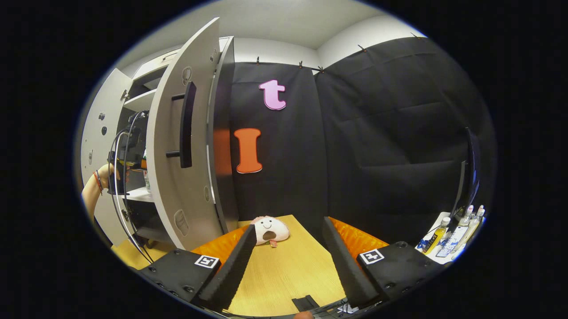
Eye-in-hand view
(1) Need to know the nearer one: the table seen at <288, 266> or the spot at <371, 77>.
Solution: the table seen at <288, 266>
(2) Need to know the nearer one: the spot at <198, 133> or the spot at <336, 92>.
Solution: the spot at <198, 133>
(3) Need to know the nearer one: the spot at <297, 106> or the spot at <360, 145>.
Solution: the spot at <360, 145>
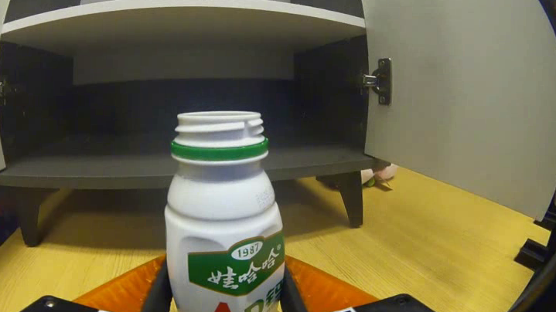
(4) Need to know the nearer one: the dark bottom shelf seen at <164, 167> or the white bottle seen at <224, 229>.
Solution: the white bottle
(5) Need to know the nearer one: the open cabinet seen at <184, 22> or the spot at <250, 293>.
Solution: the spot at <250, 293>
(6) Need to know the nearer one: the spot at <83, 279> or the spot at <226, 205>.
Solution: the spot at <226, 205>
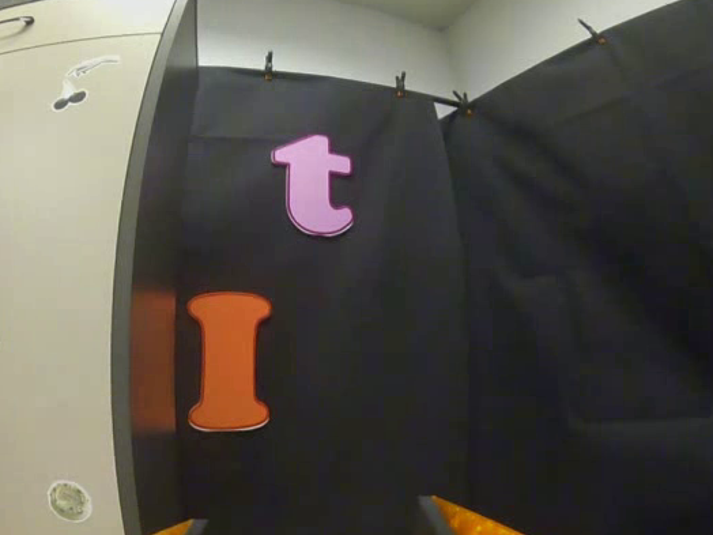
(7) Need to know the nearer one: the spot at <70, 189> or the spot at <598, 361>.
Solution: the spot at <70, 189>
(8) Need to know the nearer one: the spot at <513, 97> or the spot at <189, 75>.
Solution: the spot at <189, 75>
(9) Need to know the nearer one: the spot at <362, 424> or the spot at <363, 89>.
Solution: the spot at <362, 424>
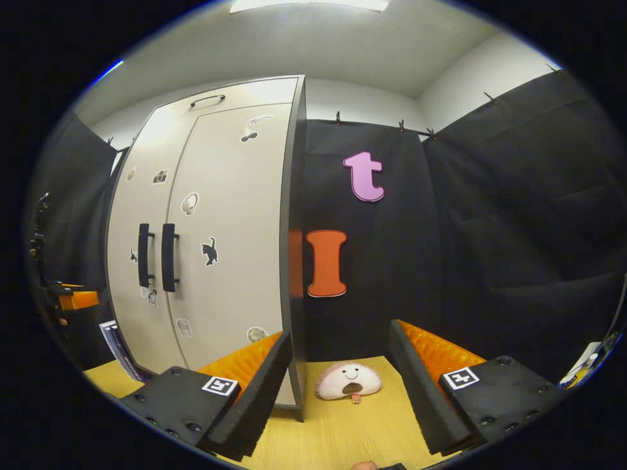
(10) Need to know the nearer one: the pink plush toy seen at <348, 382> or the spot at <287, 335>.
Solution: the spot at <287, 335>
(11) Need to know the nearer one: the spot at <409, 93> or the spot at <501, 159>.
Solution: the spot at <501, 159>
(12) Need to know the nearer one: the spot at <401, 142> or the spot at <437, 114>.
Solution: the spot at <401, 142>
